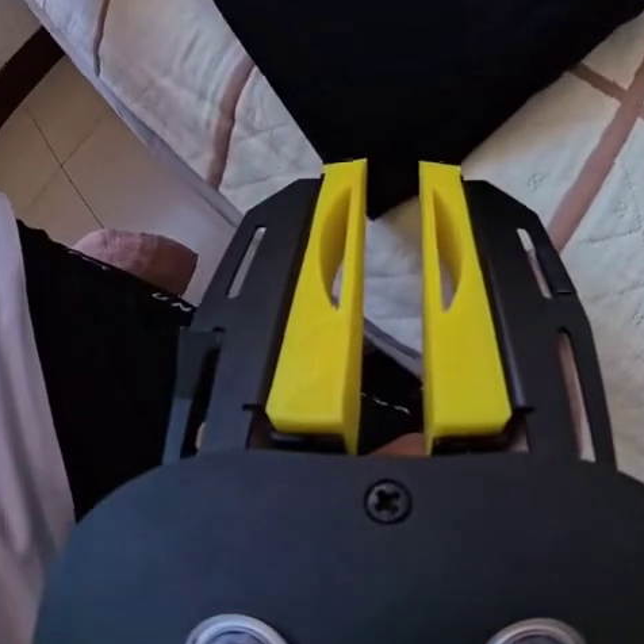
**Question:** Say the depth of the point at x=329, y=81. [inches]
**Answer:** approximately 5.5 inches

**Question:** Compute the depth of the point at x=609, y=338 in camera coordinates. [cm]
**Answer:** approximately 12.5 centimetres

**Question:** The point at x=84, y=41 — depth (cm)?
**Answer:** approximately 22.4 centimetres

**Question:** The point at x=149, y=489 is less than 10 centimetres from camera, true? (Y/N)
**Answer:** Y

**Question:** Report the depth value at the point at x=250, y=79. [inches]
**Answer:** approximately 6.2 inches

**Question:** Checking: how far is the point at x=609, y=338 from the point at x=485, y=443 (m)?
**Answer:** approximately 0.105 metres

